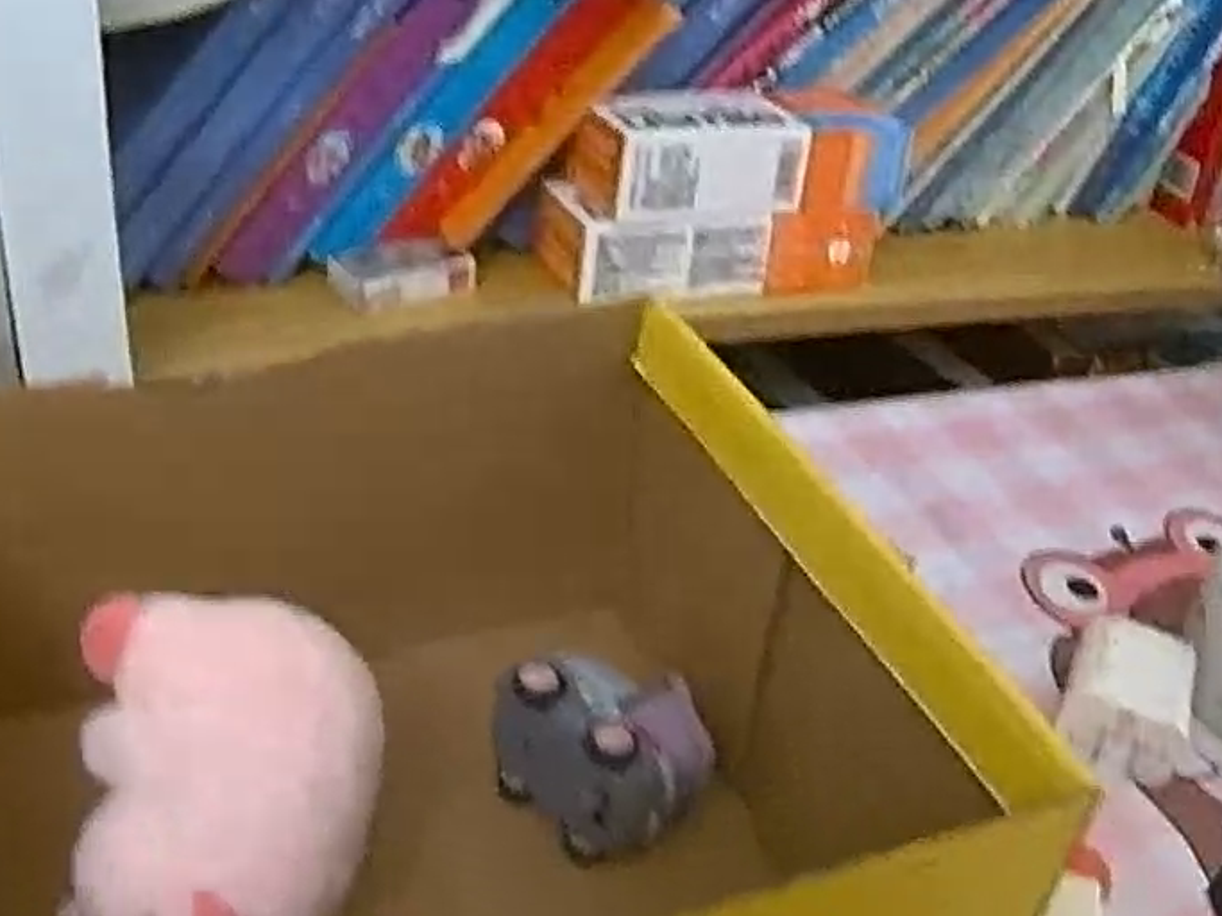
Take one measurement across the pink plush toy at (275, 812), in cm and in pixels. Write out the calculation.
Real span ≈ 6.6 cm
Edges: (101, 800), (371, 819)
Span in the image = √((371 - 101)² + (819 - 800)²) = 271 px
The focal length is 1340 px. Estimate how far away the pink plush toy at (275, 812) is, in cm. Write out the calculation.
Depth = focal length · real span / span in the image = 1340 · 6.6 / 271 = 32.6 cm
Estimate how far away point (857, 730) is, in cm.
32.2
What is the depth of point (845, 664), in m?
0.321
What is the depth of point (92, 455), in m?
0.354
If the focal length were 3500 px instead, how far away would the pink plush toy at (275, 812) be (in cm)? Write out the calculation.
Depth = focal length · real span / span in the image = 3500 · 6.6 / 271 = 85.2 cm
